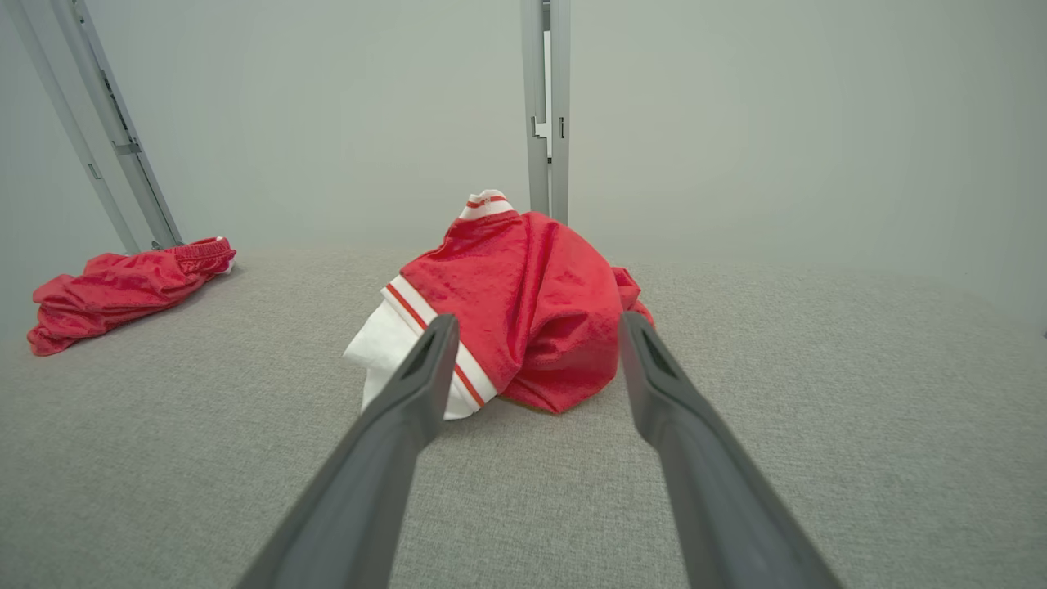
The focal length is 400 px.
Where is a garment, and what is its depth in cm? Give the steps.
Location: (536, 295)
Opposite edges: (399, 273), (590, 395)
Apparent size = sqrt((590 - 399)^2 + (395 - 273)^2) = 227 px
Physical size: about 14.5 cm
Distance = focal length * physical size / apparent size = 400 * 14.5 / 227 = 25.6 cm
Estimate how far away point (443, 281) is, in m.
0.252
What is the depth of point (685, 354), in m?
0.312
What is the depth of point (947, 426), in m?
0.244
